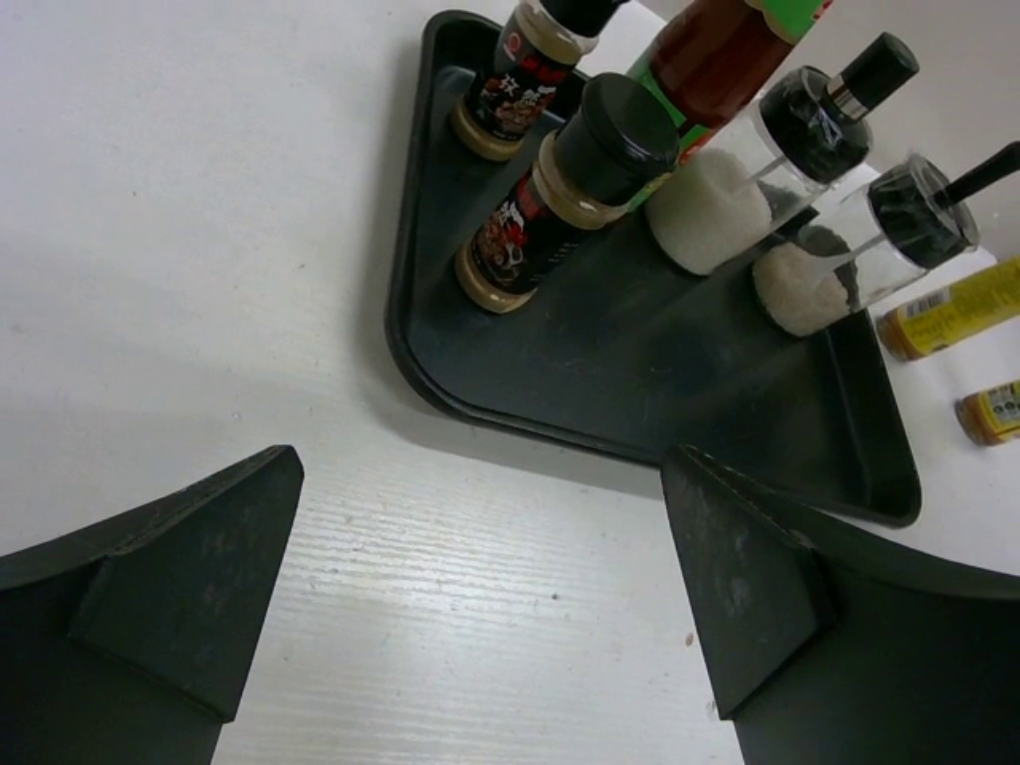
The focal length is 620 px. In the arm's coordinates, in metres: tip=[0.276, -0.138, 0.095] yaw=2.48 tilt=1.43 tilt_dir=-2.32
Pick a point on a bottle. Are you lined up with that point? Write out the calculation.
Bottle: pixel (547, 35)
Going straight down, the gripper lands at: (357, 543)
Offset right in the picture: about 0.032 m
Offset up in the picture: about 0.205 m
Picture right, in the arm's axes = (cos(yaw), sin(yaw)) = (cos(2.48), sin(2.48)) = (-0.789, 0.614)
Picture up, in the arm's axes = (-sin(yaw), cos(yaw)) = (-0.614, -0.789)
Move = offset right * picture right + offset up * picture up = 0.032 * (-0.789, 0.614) + 0.205 * (-0.614, -0.789) = (-0.151, -0.142) m
Goal = tip + move = (0.276, -0.138) + (-0.151, -0.142) = (0.125, -0.280) m
Length of the move = sqrt((-0.151)^2 + (-0.142)^2) = 0.207 m
Lined up (within 0.02 m)? 0.207 >= 0.02, so no
